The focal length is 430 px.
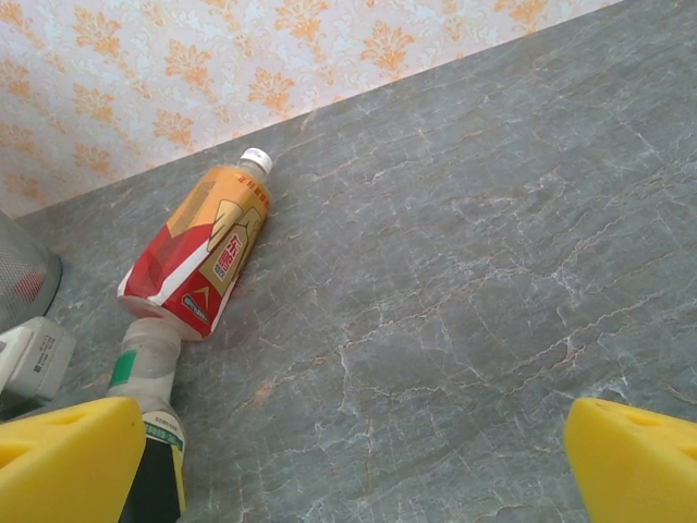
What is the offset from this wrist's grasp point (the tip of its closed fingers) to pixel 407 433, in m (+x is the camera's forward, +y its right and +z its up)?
(0.146, 0.031, -0.064)

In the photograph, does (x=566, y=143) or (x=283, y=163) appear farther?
(x=283, y=163)

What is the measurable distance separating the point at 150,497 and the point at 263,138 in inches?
15.62

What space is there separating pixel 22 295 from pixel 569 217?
0.517 meters

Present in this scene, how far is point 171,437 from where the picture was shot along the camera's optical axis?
0.781 ft

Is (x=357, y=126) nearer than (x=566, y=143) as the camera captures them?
No

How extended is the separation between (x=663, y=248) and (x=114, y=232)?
537mm

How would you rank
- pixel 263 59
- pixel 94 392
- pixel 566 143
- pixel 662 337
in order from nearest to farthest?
pixel 662 337 → pixel 566 143 → pixel 94 392 → pixel 263 59

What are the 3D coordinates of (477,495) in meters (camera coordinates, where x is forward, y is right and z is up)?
(0.209, 0.062, -0.117)

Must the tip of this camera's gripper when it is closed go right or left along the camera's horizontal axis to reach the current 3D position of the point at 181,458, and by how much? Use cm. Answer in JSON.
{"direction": "left", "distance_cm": 9.7}

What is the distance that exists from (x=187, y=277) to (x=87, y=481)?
24.6 centimetres

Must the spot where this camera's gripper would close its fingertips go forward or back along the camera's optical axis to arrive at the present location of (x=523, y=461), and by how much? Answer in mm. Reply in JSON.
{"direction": "forward", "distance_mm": 116}

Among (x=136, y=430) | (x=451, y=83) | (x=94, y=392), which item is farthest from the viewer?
(x=451, y=83)

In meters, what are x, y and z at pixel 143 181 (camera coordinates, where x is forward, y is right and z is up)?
(0.562, -0.278, 0.102)

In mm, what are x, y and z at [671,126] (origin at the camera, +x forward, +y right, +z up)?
(297, 225, 92)

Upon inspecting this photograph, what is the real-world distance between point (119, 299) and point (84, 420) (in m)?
0.266

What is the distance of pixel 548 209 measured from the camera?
295 millimetres

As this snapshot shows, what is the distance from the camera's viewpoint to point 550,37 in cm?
41.6

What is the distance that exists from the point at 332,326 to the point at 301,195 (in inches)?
6.17

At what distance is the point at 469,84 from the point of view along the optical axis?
0.419 m

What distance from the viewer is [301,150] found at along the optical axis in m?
0.461

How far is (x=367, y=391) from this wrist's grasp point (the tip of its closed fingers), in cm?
17.7

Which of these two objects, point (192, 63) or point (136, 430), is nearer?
point (136, 430)

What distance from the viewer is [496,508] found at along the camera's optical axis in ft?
0.665

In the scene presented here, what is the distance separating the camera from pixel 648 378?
21.1 centimetres

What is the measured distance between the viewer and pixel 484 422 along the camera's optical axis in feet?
0.748

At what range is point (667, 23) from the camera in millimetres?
364
